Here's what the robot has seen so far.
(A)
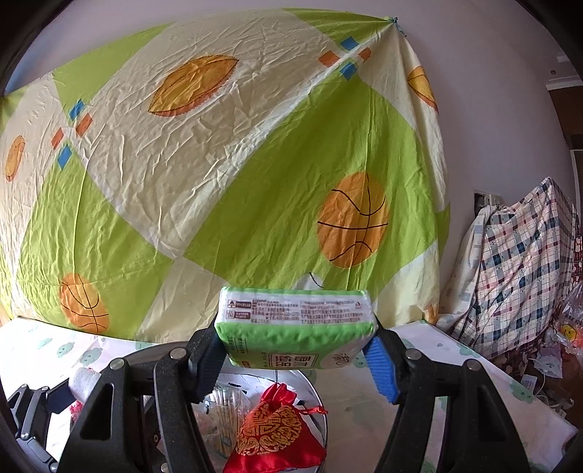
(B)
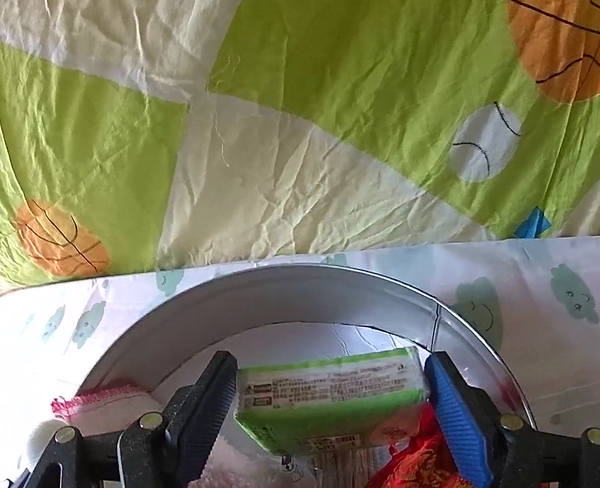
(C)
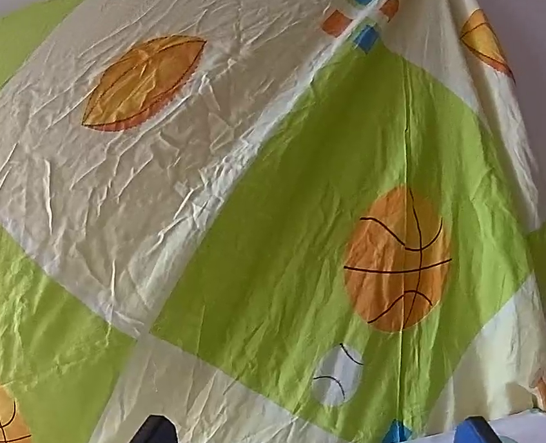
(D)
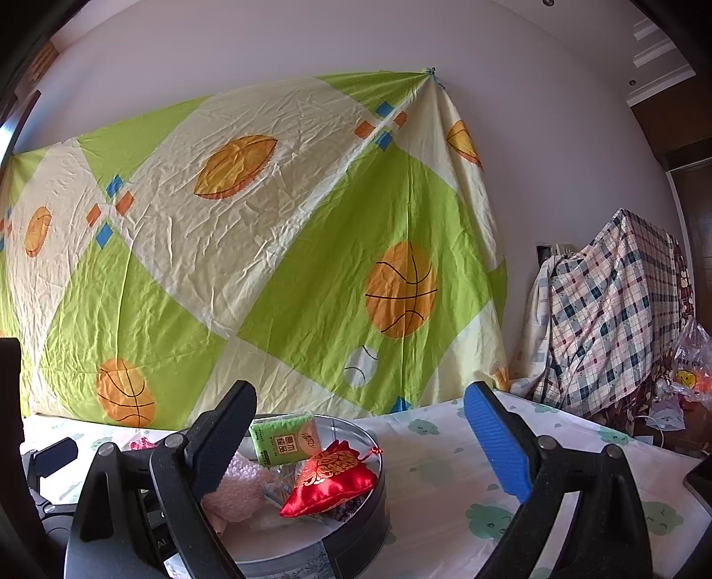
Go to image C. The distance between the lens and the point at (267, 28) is 468 mm.
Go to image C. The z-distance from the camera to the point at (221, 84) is 447 mm.
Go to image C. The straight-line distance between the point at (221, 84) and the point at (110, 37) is 173 mm.
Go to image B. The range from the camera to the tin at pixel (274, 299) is 221 mm.
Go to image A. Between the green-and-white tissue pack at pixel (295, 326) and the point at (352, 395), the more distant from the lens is the point at (352, 395).
